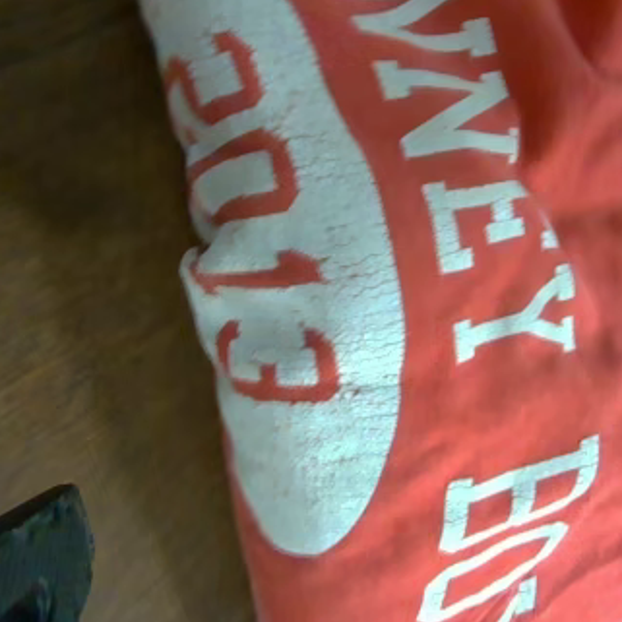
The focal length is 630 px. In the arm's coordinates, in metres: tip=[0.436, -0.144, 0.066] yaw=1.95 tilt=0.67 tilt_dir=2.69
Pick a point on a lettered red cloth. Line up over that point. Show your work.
Lettered red cloth: at (502, 378)
Going straight down, the gripper lands at: (311, 462)
Gap right in the picture ~ 0.043 m
Gap up in the picture ~ 0.014 m
Picture right, in the arm's axes = (cos(yaw), sin(yaw)) = (cos(1.95), sin(1.95)) = (-0.370, 0.929)
Picture up, in the arm's axes = (-sin(yaw), cos(yaw)) = (-0.929, -0.370)
Move = gap right * picture right + gap up * picture up = 0.043 * (-0.370, 0.929) + 0.014 * (-0.929, -0.370) = (-0.029, 0.035) m
New position = tip + move = (0.436, -0.144) + (-0.029, 0.035) = (0.407, -0.109) m
Distance to move = sqrt((-0.029)**2 + 0.035**2) = 0.045 m
Lined up before the move (within 0.02 m)? 0.045 >= 0.02, so no
